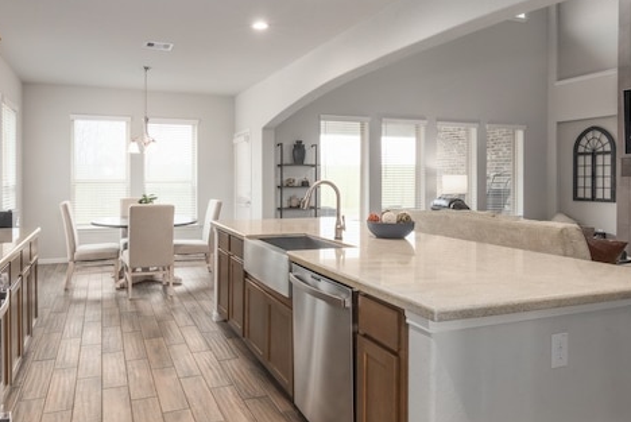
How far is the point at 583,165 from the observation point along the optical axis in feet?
28.7

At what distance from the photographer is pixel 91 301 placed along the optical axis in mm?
4874

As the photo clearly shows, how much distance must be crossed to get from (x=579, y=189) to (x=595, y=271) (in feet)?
24.6

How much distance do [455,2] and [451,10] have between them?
57 mm

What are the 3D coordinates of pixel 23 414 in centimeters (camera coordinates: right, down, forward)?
(-156, 109, 253)

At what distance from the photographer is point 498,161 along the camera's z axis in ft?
29.2

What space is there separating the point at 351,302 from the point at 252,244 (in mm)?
1303

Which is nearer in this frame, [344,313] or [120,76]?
[344,313]

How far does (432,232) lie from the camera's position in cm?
473

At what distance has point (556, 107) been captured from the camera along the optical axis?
29.9ft

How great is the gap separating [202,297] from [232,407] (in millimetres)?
2553

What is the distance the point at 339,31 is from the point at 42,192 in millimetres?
4914

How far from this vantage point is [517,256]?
2515 mm

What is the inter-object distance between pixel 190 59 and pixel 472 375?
4932 millimetres

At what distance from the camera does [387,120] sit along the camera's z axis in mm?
7866

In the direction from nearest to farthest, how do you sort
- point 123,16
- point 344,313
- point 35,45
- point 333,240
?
point 344,313 → point 333,240 → point 123,16 → point 35,45

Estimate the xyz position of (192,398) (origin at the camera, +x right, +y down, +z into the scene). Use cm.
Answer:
(-71, 108, 281)

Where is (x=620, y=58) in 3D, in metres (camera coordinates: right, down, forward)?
(3.90, -1.97, 6.73)

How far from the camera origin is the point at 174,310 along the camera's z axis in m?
4.62

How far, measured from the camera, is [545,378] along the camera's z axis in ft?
5.77

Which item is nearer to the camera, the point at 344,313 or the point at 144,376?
the point at 344,313

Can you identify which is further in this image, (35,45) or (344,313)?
(35,45)

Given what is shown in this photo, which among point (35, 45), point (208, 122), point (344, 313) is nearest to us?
point (344, 313)
